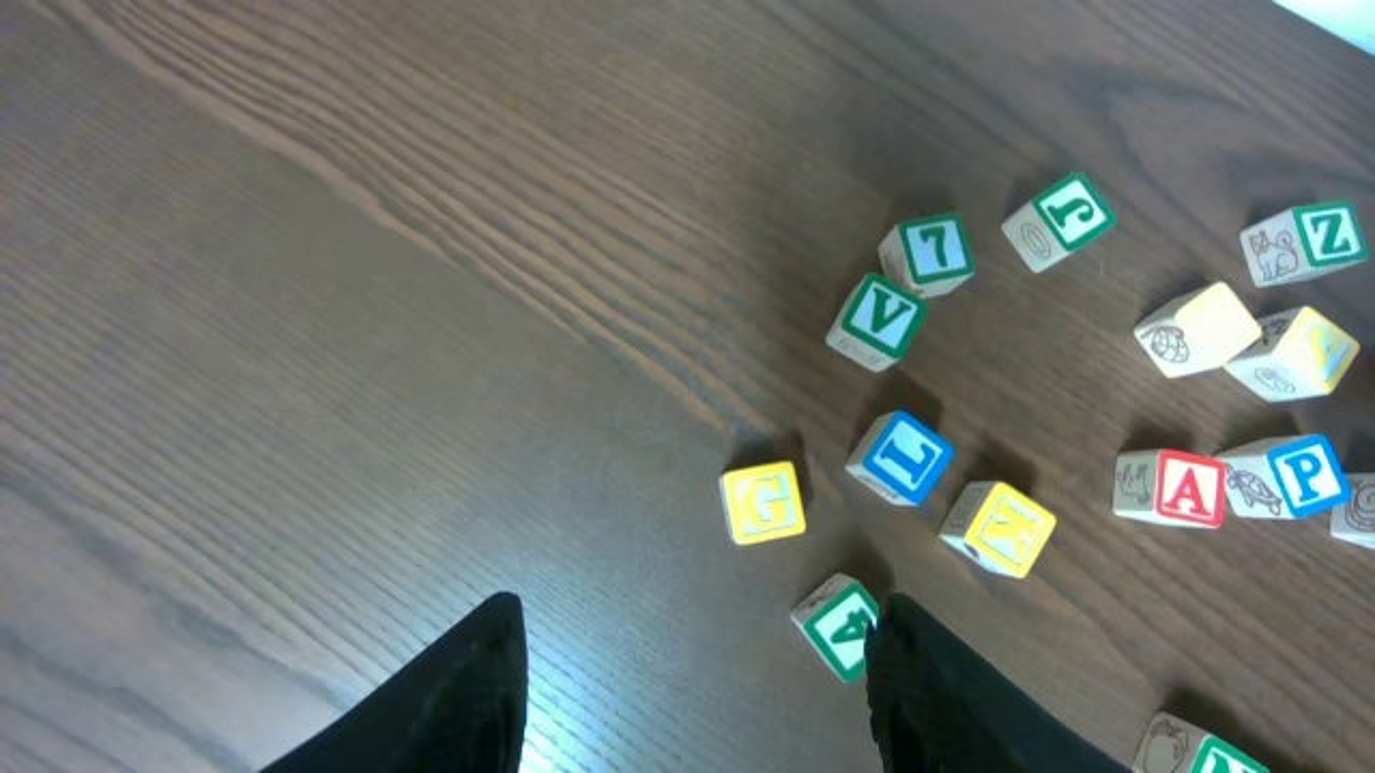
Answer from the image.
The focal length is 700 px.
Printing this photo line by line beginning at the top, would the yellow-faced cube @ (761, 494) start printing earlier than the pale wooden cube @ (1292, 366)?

no

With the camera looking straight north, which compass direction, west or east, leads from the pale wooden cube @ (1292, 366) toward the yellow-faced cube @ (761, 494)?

west

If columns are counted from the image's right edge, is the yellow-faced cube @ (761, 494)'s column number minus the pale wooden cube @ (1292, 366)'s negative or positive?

positive

